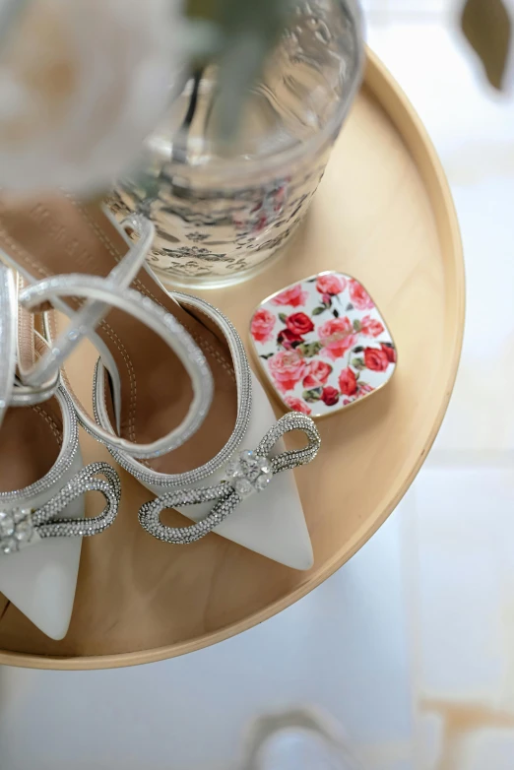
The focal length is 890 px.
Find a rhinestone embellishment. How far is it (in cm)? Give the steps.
Pixel: (233, 482)
Edges: (151, 534), (316, 429)
Apparent size = √((316 − 151)² + (534 − 429)²) = 196 px
Physical size ≈ 8.3 cm
Distance = focal length × physical size / apparent size = 890 × 8.3 / 196 = 37.7 cm
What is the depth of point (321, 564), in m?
0.406
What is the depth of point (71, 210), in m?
0.356
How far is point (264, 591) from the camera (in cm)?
40.6
